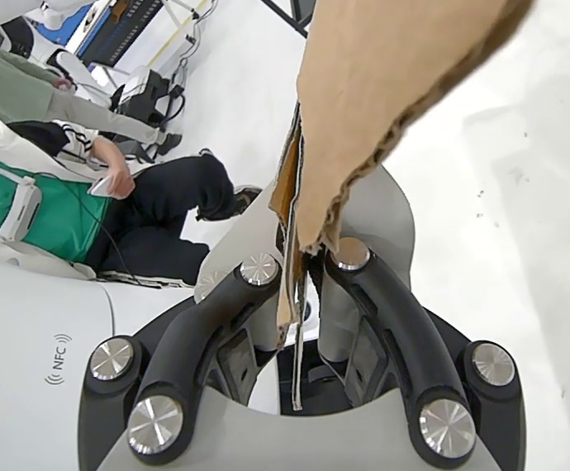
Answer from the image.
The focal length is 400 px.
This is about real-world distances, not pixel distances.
Operator: Please give distance of the spot at pixel (472, 146) from the spot at pixel (514, 352).
Robot: Approximately 0.189 m.
Operator: What's the distance from my viewpoint to the spot at pixel (144, 272)?
Robot: Roughly 1.196 m.
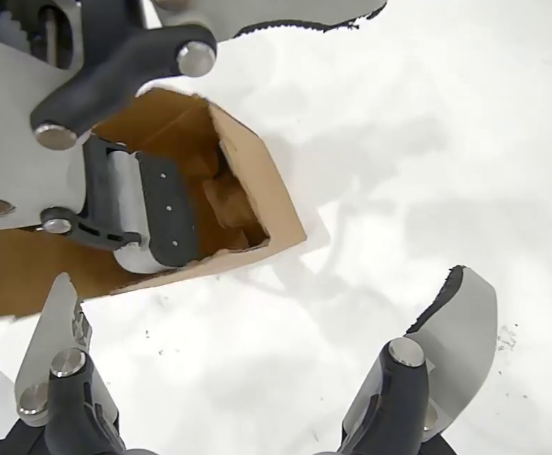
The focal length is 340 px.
Operator: Please give distance of the spot at pixel (242, 315) from the spot at pixel (20, 85).
Robot: Approximately 0.225 m.
Operator: What's the distance from my viewpoint to the spot at pixel (384, 380)?
Robot: Roughly 0.073 m.
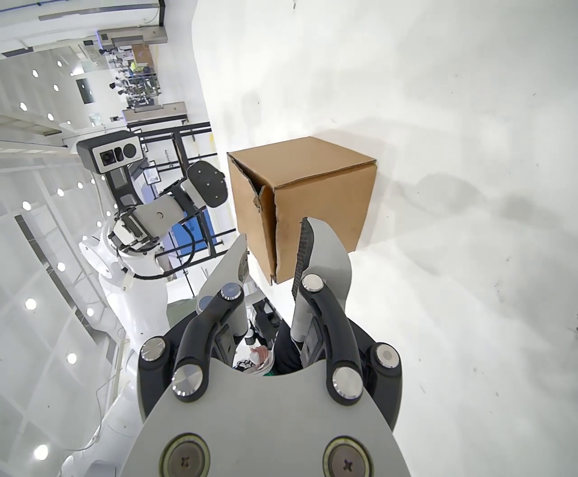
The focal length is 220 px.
Operator: Please give distance of the spot at pixel (490, 366) from the spot at pixel (337, 427).
Robot: Approximately 0.133 m.
Operator: What's the distance from my viewpoint to the spot at pixel (260, 172)?
Robot: Roughly 0.137 m.
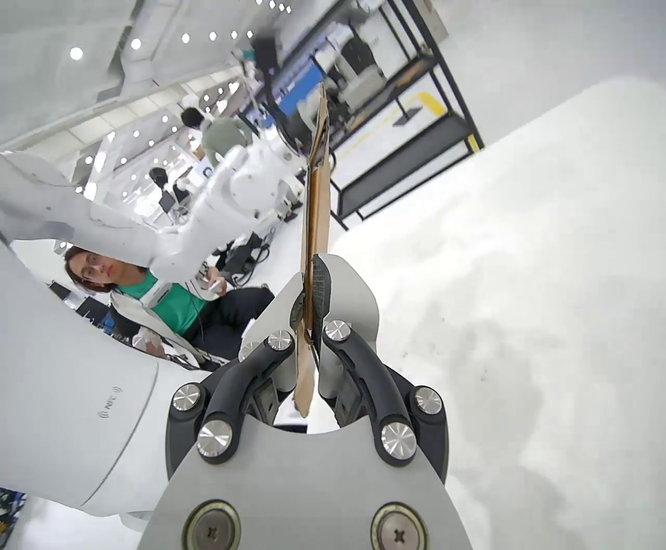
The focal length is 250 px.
Operator: Please give distance of the spot at pixel (210, 14) from the spot at pixel (203, 413).
Robot: Approximately 6.453 m.
Operator: What's the distance from my viewpoint to the spot at pixel (203, 413)?
Robot: Roughly 0.070 m.
